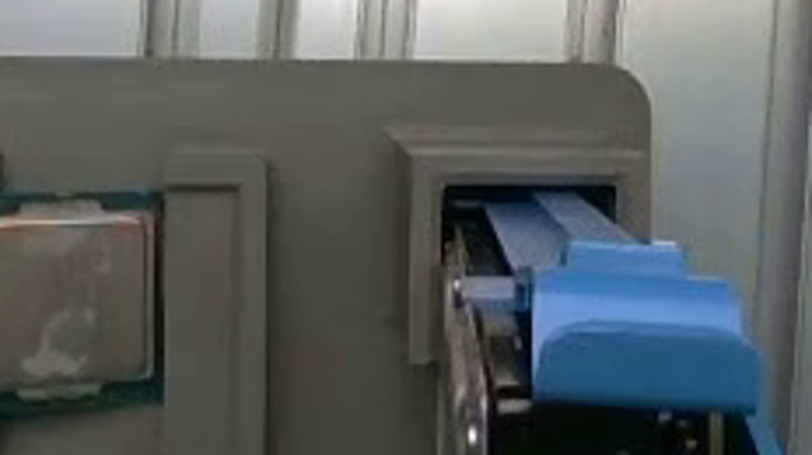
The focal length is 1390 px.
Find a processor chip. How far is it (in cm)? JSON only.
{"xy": [50, 267], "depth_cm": 23.7}
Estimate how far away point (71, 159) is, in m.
0.244
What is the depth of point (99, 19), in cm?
25.7
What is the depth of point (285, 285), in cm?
24.9
